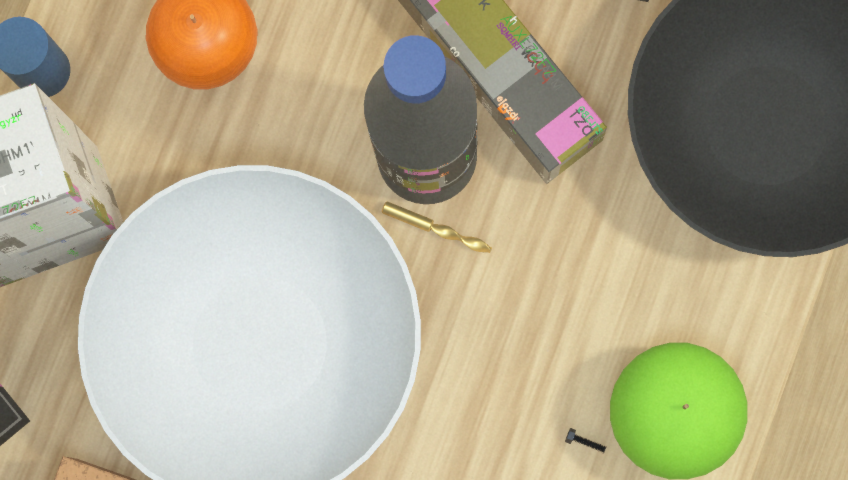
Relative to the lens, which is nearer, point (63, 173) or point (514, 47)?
point (63, 173)

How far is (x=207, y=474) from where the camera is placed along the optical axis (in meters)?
1.134

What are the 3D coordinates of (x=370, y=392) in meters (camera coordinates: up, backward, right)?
(-0.088, -1.148, -0.031)

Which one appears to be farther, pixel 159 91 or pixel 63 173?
pixel 159 91

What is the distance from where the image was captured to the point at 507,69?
1154 mm

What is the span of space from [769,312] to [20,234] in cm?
43.4

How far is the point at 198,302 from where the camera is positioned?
1.176 meters

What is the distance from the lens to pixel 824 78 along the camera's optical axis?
3.884 feet

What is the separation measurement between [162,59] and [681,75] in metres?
0.305

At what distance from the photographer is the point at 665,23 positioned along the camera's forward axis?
114.5cm

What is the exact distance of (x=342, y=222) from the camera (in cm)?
115.0

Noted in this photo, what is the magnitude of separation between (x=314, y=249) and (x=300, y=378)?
76 mm

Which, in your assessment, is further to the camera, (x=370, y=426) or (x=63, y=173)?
(x=370, y=426)

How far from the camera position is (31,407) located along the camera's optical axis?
1.175 meters

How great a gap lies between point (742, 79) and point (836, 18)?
0.065m

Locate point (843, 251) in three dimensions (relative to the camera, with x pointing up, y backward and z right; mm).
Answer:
(-11, -1926, 406)

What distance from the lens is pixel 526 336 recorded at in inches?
46.16
